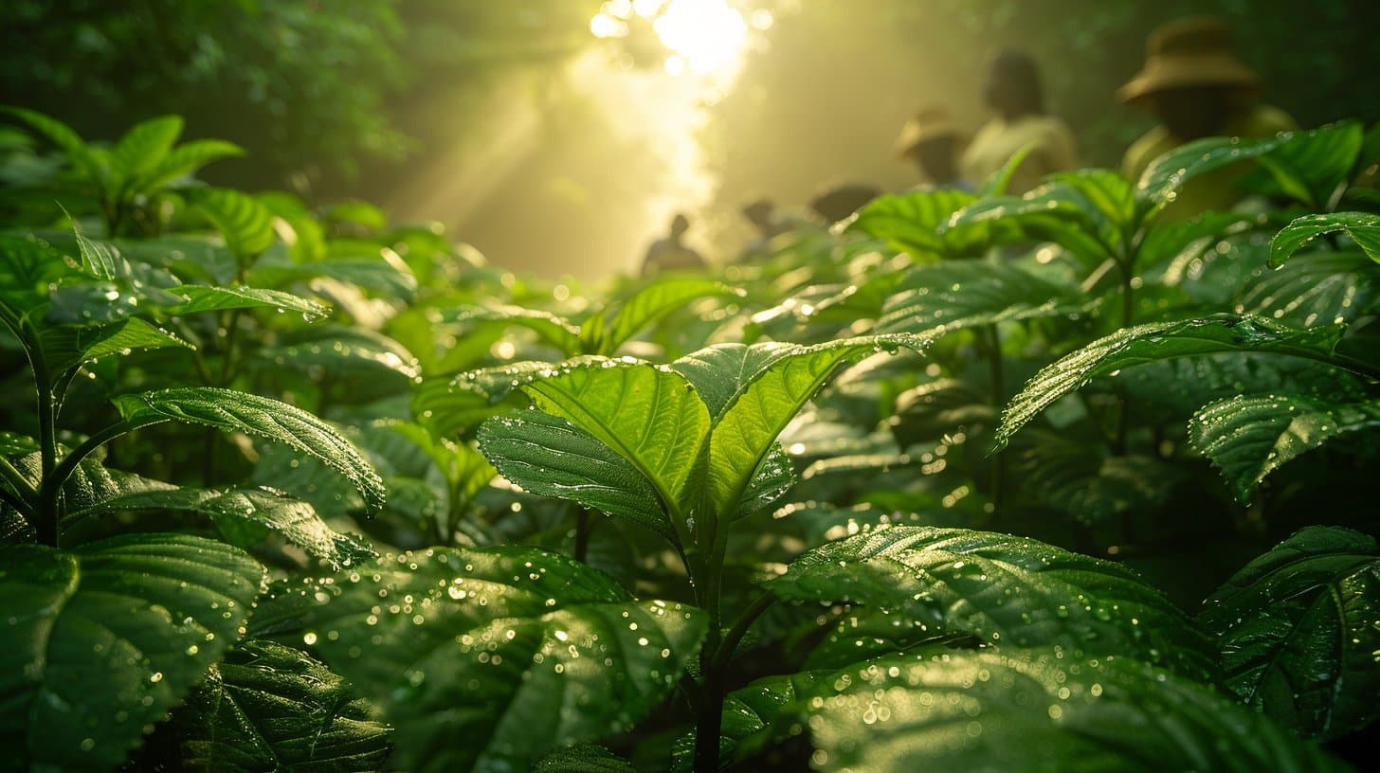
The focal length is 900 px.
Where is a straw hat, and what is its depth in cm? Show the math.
Location: (1189, 60)
Opposite edges: (1116, 90), (1235, 50)
Span in pixels = sqrt((1235 - 1116)^2 + (90 - 50)^2) = 126 px
Real span: about 34.8 cm
Distance from the camera = focal length * real span / span in pixels = 900 * 34.8 / 126 = 248.6 cm
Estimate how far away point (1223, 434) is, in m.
0.81
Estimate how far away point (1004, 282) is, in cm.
98.5
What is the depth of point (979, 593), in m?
0.70
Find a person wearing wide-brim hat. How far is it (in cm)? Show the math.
Location: (1197, 105)
Opposite edges: (1191, 18), (1204, 210)
Span in pixels = sqrt((1204 - 1191)^2 + (210 - 18)^2) = 192 px
Real span: about 50.8 cm
Distance from the camera = focal length * real span / span in pixels = 900 * 50.8 / 192 = 238.1 cm
